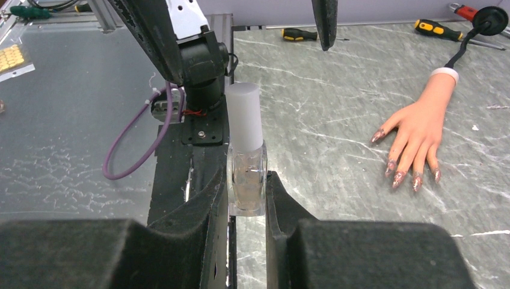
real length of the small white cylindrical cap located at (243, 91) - 0.033 m
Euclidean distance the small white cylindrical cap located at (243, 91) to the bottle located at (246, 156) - 0.032 m
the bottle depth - 0.128 m
